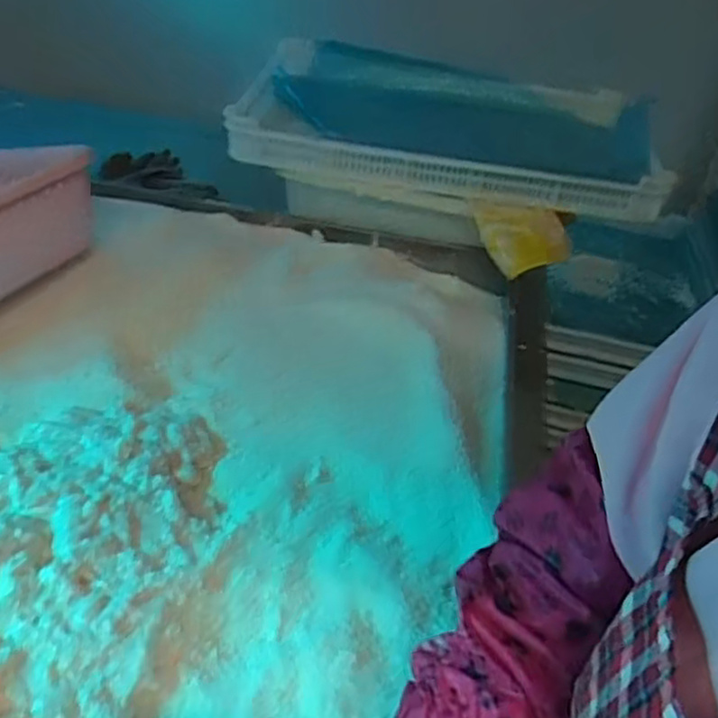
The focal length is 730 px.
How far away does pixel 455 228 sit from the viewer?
0.962 metres

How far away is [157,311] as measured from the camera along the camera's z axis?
0.799 m

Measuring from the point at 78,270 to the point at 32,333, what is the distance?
0.121 m

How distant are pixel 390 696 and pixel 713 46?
64.39 inches

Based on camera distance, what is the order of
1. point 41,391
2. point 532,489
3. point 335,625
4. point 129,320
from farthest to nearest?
point 129,320 → point 41,391 → point 335,625 → point 532,489

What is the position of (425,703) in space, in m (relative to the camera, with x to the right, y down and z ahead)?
(0.034, 0.174, 0.368)

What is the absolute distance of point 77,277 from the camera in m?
0.796

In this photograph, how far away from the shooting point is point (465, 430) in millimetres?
714

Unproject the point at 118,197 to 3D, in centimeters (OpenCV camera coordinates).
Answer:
(-33.7, -22.6, 101.9)

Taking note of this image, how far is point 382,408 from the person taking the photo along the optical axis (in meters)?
0.725

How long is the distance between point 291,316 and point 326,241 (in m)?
0.218

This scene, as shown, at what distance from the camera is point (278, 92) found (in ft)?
3.479

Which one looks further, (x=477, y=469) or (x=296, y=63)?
(x=296, y=63)

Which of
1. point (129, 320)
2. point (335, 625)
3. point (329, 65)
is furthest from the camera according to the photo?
point (329, 65)

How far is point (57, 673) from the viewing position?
468 mm

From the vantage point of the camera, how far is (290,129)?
978 mm

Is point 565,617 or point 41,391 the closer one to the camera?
point 565,617

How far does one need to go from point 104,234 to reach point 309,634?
1.943 feet

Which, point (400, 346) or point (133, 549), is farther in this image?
point (400, 346)

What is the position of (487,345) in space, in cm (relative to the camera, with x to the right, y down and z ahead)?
(14.6, -1.5, 82.3)

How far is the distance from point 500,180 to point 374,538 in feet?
1.743

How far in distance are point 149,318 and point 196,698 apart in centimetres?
41.9

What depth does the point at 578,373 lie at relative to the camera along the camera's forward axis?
136.6 cm
